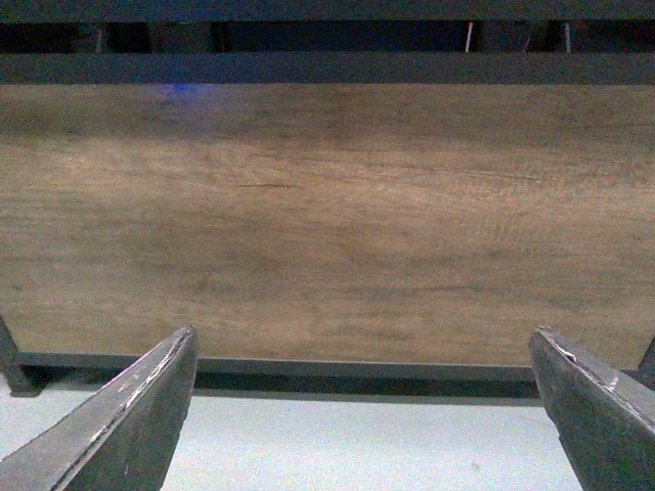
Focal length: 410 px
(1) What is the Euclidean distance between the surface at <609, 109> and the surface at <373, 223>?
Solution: 26.1 cm
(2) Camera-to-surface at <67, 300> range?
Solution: 55.0 cm
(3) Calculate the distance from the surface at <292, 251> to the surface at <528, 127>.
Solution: 29.0 cm
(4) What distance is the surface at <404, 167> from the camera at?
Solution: 43.6 cm
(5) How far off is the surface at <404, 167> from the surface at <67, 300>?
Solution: 47.8 cm
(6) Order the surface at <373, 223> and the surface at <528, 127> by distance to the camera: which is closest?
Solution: The surface at <528, 127>
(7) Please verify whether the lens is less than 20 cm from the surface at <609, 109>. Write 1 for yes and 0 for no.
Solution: 0
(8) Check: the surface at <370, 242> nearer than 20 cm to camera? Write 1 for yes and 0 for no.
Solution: 0
